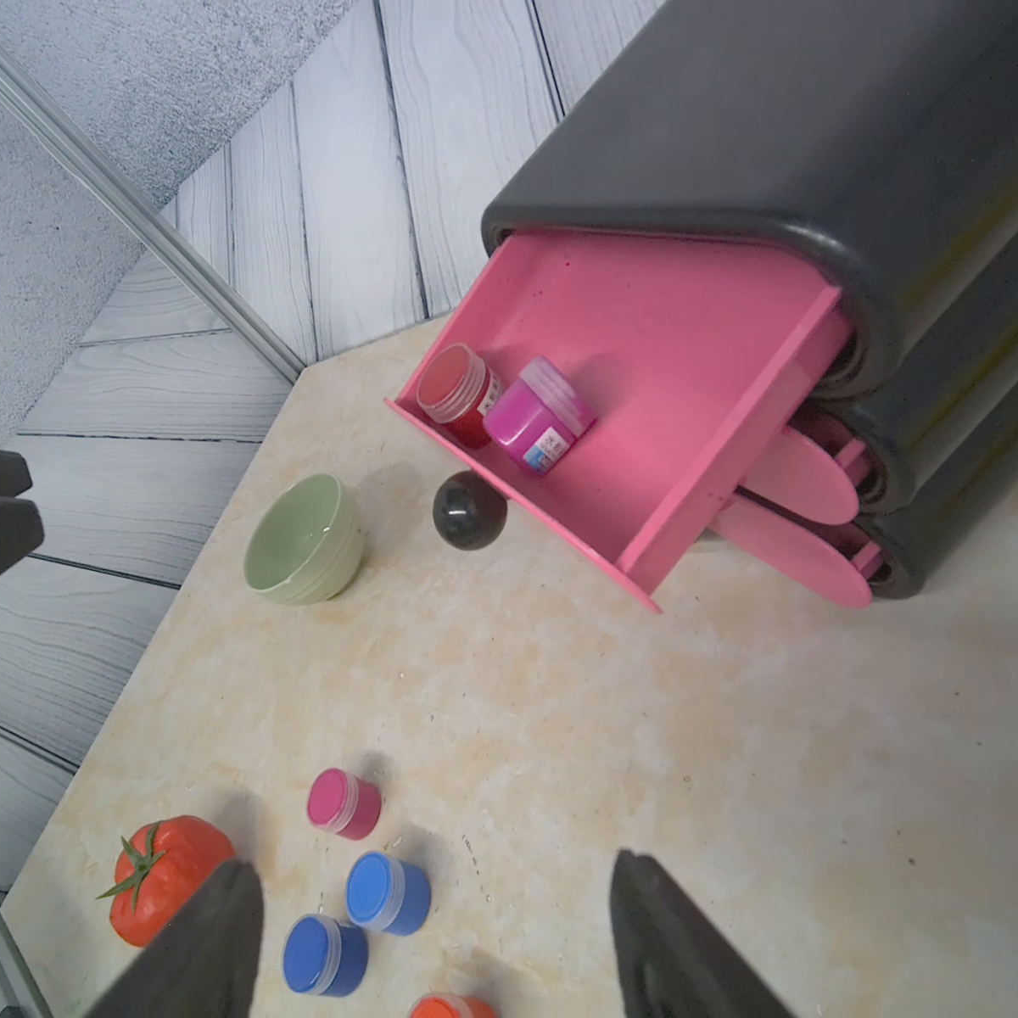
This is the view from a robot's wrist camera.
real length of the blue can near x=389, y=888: 4.5 centimeters.
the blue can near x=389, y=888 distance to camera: 28.6 centimeters.
